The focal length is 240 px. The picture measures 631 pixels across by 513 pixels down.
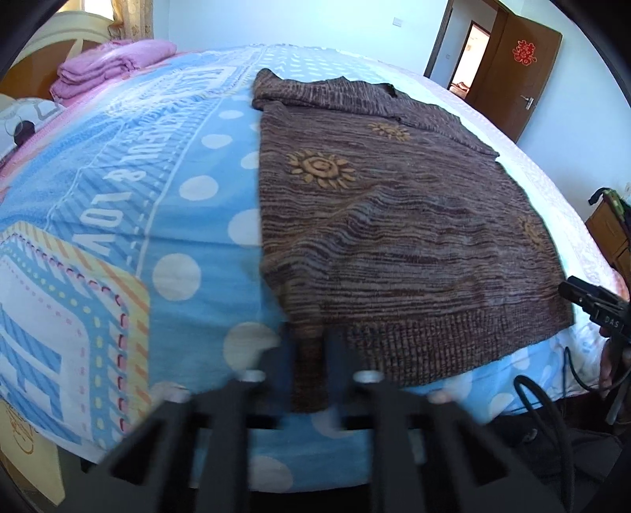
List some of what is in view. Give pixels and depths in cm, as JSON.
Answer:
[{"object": "bed", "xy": [189, 221], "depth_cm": 13.6}]

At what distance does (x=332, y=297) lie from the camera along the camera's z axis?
122 millimetres

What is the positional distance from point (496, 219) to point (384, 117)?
0.214 meters

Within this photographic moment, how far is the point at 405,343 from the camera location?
0.121m

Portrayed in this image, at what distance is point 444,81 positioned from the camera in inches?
107.08

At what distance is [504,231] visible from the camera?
0.598 feet

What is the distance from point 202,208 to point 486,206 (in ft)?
0.857

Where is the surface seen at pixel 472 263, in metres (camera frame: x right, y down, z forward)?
(0.124, -0.004, 0.152)

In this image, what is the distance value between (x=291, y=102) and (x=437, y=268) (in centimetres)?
26.3

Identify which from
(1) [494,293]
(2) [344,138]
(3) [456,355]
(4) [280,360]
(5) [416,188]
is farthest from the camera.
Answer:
(2) [344,138]

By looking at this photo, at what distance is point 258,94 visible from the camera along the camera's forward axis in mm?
253

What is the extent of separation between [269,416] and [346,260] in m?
0.091

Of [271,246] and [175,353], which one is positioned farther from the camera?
[271,246]

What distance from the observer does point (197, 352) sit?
0.104m

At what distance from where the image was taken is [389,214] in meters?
0.157

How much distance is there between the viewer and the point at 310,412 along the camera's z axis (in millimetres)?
103

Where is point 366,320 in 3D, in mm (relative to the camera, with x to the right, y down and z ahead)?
(30, 27, 122)

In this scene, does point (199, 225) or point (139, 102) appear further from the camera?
point (139, 102)
